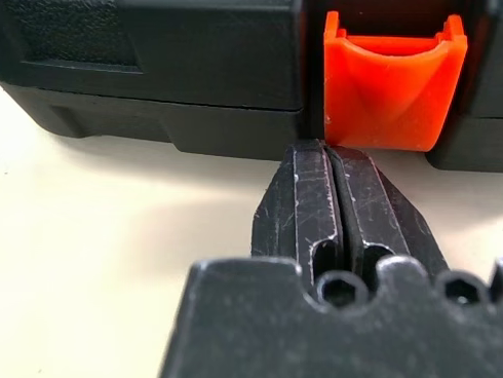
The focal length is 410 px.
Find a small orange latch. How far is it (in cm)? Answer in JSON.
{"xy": [389, 86], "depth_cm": 7.9}
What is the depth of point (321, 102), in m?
0.098
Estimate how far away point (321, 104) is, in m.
0.098
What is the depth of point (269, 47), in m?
0.082
